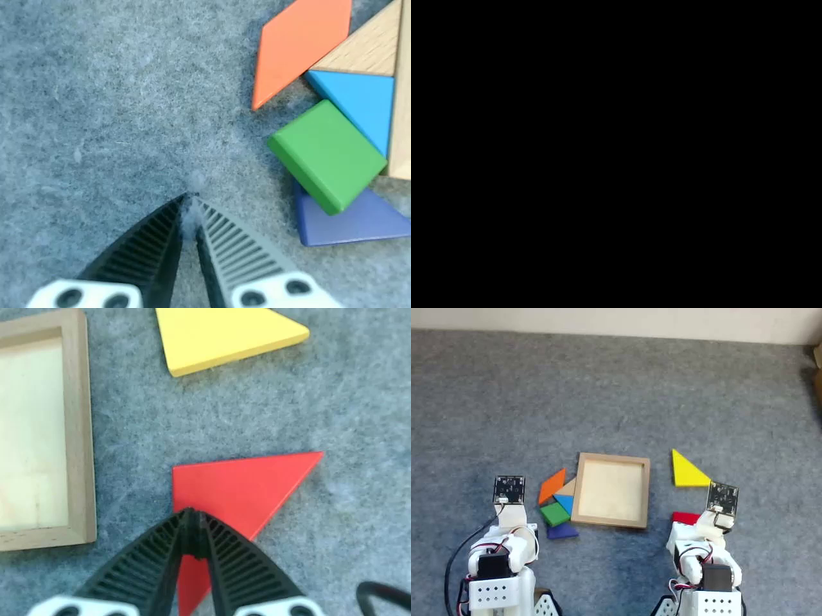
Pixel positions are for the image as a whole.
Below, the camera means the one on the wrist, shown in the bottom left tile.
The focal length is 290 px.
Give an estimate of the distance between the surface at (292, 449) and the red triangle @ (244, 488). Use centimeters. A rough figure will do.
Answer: 3
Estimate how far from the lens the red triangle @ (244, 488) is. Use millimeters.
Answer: 125
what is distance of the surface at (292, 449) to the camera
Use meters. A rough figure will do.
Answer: 0.14
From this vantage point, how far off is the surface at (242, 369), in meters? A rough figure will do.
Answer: 0.15
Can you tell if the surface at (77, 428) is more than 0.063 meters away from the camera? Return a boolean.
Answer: true
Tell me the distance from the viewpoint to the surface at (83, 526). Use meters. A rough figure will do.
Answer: 0.14
